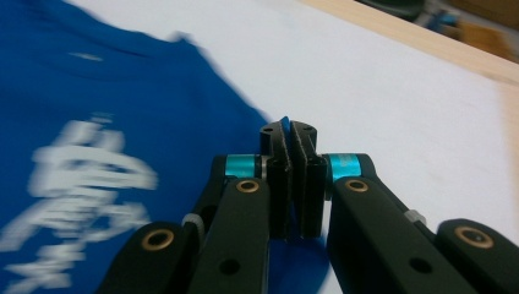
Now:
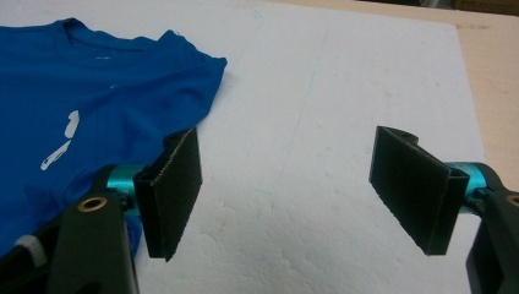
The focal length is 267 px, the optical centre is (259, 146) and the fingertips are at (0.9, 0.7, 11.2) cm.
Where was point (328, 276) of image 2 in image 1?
out of view
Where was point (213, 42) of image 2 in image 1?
[239, 58]
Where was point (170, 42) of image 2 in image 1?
[186, 54]
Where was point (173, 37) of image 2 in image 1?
[187, 46]
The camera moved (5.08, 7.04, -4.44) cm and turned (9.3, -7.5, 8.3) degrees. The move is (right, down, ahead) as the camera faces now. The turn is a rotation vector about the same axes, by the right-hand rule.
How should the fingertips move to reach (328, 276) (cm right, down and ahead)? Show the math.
In image 1: out of view, so can't triangulate
Estimated depth ≈ 12.9 cm
Right of the camera = (x - centre x) · depth / focal length = (328 - 259) · 12.9 / 267 = 3.3 cm
Down from the camera = (y - centre y) · depth / focal length = (276 - 146) · 12.9 / 267 = 6.3 cm
Offset = (right, down, depth) - fingertips = (3.3, 6.3, 12.9) - (0.9, 0.7, 11.2) = (2.4, 5.6, 1.7) cm
If I closed now, would that point be between the fingertips? no
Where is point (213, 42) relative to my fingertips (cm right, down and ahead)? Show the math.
In image 1: (239, 58)
Lens distortion: small
Without the rotation = (239, 58) rotated by (-9.3, 7.5, -8.3) degrees = (265, 105)
Shift in y = 105 - 42 = 63 px
Pixels from centre = 105 - 146 = -41 px
Depth = (focal length · move down - pixels from centre · move ahead) / shift = (267 · 7.04 - (-41) · (-4.44)) / 63 = (1879.68 - 182.04) / 63 = 1697.64 / 63 = 26.9 cm
Right of the camera = (x - centre x) · depth / focal length = (213 - 259) · 26.9 / 267 = -4.6 cm
Down from the camera = (y - centre y) · depth / focal length = (42 - 146) · 26.9 / 267 = -10.5 cm
Offset = (right, down, depth) - fingertips = (-4.6, -10.5, 26.9) - (0.9, 0.7, 11.2) = (-5.5, -11.2, 15.7) cm
If I closed now, would that point be between the fingertips? no
